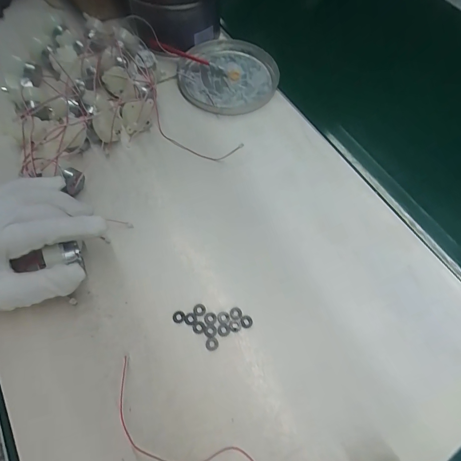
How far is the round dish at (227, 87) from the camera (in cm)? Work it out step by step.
Edges: (176, 75), (279, 75)
Actual size ≈ 14.0 cm
Size in pixels = 279 − 176 = 103 px
Focal length ≈ 290 px
Depth = focal length × actual size ÷ size in pixels = 290 × 14.0 ÷ 103 = 39.4 cm
